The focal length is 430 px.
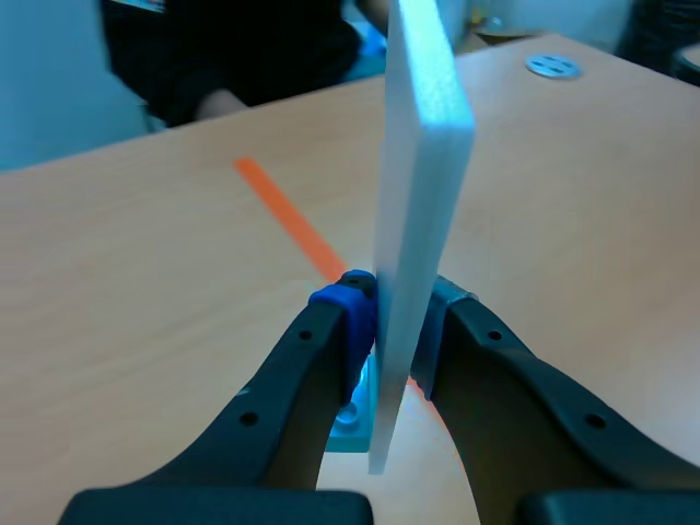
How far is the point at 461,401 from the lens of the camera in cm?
10.0

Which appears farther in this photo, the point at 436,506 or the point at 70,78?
the point at 70,78

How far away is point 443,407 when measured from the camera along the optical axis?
11.0cm

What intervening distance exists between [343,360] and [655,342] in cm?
27.6

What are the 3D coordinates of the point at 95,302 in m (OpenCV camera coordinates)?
(-0.188, 0.023, 0.311)

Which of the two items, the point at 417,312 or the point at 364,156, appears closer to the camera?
the point at 417,312

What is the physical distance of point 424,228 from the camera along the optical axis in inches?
2.64

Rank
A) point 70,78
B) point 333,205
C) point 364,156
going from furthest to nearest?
point 70,78 → point 364,156 → point 333,205

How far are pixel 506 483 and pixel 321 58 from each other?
74.3 cm

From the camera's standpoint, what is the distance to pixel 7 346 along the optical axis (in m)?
0.286

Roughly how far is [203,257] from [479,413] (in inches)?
11.55

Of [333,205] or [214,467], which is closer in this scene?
[214,467]

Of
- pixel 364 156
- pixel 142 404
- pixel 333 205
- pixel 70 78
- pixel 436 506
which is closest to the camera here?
pixel 436 506

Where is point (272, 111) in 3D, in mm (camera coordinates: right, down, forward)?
(-95, -188, 504)

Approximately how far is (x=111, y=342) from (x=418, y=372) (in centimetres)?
24.9

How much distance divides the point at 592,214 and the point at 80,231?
1.454ft

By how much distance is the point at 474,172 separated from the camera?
420 millimetres

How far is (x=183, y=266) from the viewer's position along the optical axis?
1.101ft

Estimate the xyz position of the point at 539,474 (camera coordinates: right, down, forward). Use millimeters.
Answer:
(31, 33, 70)

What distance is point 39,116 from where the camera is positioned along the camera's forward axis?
759 millimetres

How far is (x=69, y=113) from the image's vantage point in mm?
782

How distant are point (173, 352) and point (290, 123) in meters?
0.302

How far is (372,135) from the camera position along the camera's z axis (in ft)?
1.540
